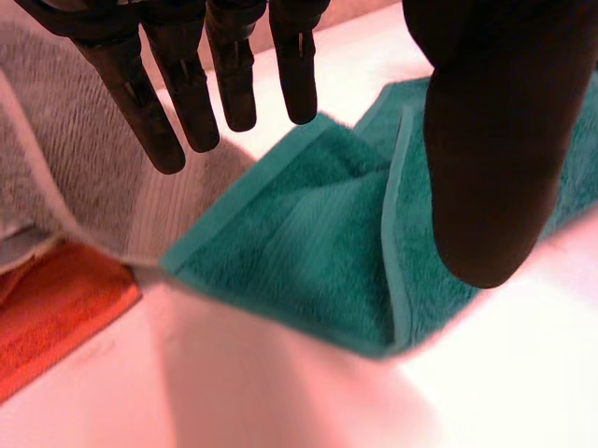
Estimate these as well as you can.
[request] Give me the depth of point x=246, y=316. [cm] No need to be exact.
[reply] It's 22 centimetres away.
[request] Give me the depth of point x=68, y=149. [cm] No need to be exact.
[reply] It's 20 centimetres away.
[request] Give me the depth of point x=78, y=105. [cm] No need to be exact.
[reply] It's 21 centimetres away.
[request] Give me the depth of point x=89, y=111. [cm] No need to be exact.
[reply] It's 21 centimetres away.
[request] Give me the depth of point x=213, y=289. [cm] No need to be exact.
[reply] It's 23 centimetres away.
[request] Give me the depth of point x=104, y=195. [cm] No need to be exact.
[reply] It's 21 centimetres away.
